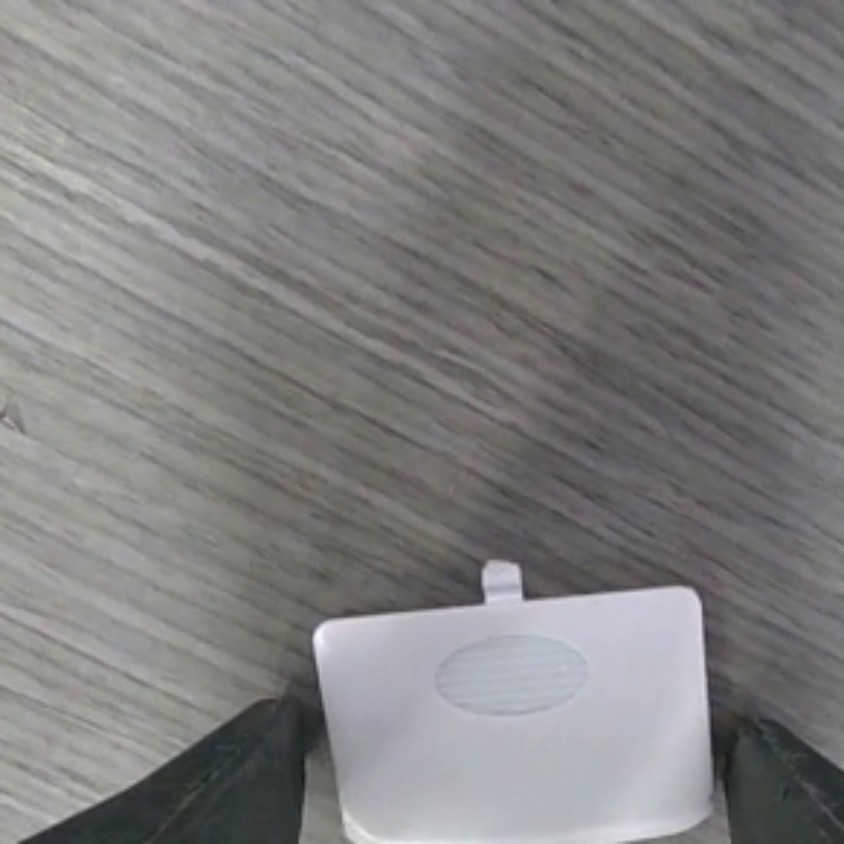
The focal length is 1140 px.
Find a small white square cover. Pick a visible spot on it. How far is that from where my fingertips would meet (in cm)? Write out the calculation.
Where the fingertips would meet: pixel (511, 731), depth ≈ 14.9 cm
Small white square cover: pixel (500, 726), depth ≈ 14.5 cm
Forward = object depth − fingertip depth = 14.5 − 14.9 = -0.4 cm
Right of the fingertips ≈ -0.1 cm
Down from the fingertips ≈ -0.1 cm
Total distance = √(forward² + right² + down²) = √((-0.4)² + (-0.1)² + (-0.1)²) = 0.4 cm
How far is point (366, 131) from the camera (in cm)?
12.4
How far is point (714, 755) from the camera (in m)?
0.15
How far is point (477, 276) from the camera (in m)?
0.13
